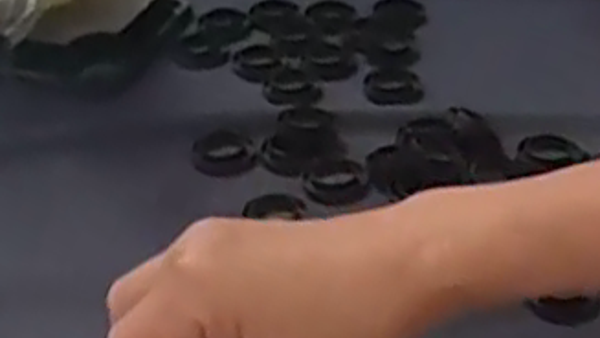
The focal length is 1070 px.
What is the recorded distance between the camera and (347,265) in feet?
1.157

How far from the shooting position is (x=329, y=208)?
0.543 metres

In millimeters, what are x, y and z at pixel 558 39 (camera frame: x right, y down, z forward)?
(167, -84, 683)

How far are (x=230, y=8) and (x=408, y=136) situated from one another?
0.211 metres

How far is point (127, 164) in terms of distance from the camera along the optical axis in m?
0.584

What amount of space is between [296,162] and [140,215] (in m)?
0.085

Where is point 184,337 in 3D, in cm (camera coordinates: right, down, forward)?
(-3.8, 5.5, 35.4)

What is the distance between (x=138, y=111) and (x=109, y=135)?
25 mm

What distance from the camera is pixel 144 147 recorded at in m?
0.595

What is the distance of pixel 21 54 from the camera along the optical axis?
2.116 ft

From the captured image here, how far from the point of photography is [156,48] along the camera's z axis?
661 millimetres

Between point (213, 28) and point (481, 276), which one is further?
point (213, 28)

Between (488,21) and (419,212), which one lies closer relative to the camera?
(419,212)

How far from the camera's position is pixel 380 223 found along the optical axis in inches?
14.39

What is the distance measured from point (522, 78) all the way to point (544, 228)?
1.018 ft

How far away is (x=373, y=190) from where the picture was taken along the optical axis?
21.59 inches

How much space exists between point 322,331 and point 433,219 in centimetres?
5.4

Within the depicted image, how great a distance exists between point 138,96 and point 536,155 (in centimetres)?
23.6

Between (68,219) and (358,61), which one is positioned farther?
(358,61)

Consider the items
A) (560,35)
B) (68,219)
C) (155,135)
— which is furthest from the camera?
(560,35)

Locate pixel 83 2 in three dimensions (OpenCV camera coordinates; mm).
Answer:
(-129, -99, 666)

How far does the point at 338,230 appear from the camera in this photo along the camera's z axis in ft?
1.190

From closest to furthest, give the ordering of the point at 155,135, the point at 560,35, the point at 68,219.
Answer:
the point at 68,219, the point at 155,135, the point at 560,35
